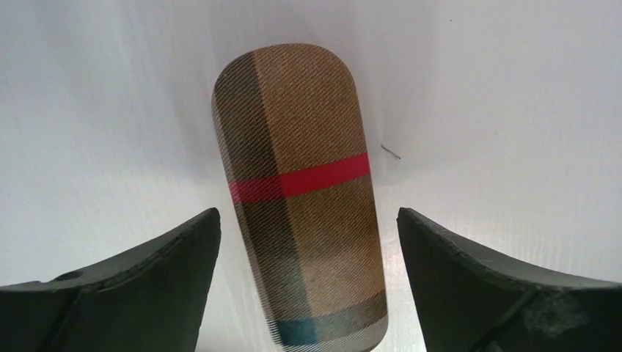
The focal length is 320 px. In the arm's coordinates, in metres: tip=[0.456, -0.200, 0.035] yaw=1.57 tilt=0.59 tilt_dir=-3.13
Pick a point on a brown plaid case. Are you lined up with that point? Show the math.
Brown plaid case: pixel (286, 113)
Where the gripper would land: (309, 215)
Error right in the image ~ -0.008 m
Error up in the image ~ 0.049 m
Image right, in the arm's axes = (cos(yaw), sin(yaw)) = (cos(1.57), sin(1.57)) = (0.001, 1.000)
Image up, in the arm's axes = (-sin(yaw), cos(yaw)) = (-1.000, 0.001)
Move = error right * image right + error up * image up = -0.008 * (0.001, 1.000) + 0.049 * (-1.000, 0.001) = (-0.049, -0.008) m
New position = tip + move = (0.456, -0.200) + (-0.049, -0.008) = (0.407, -0.208) m
Distance to move = sqrt((-0.049)**2 + (-0.008)**2) = 0.050 m
Lined up (within 0.02 m)? 0.050 >= 0.02, so no
